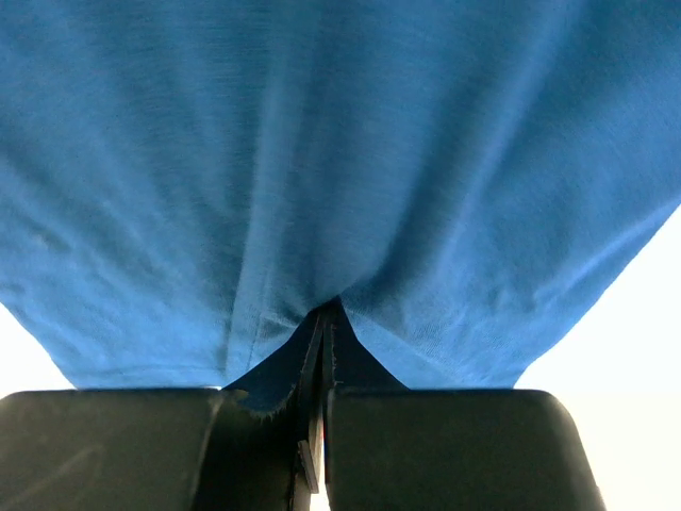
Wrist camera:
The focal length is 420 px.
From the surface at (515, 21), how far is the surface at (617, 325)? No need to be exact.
127 mm
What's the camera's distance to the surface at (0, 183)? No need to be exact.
108 mm
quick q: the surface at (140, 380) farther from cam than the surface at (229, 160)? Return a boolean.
true
